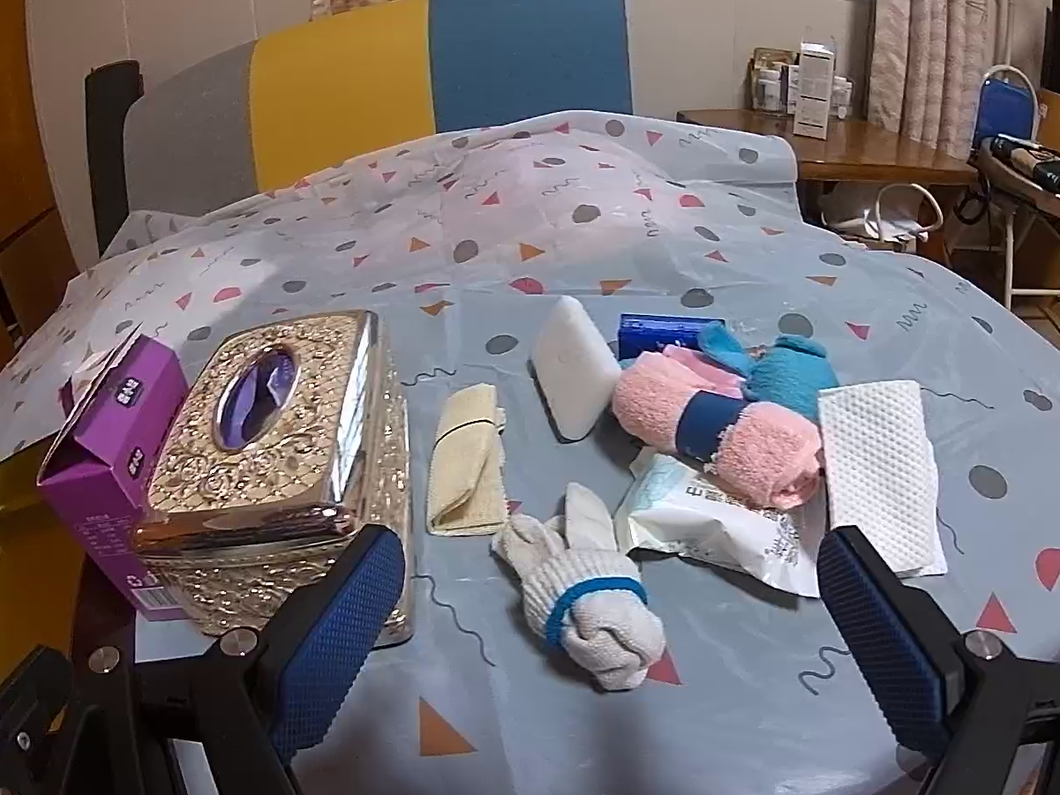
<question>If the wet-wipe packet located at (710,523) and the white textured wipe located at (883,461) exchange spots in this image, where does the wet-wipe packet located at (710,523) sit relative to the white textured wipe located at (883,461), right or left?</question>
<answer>right</answer>
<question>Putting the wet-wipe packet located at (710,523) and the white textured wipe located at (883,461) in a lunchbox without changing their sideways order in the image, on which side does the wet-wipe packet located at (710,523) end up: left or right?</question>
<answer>left</answer>
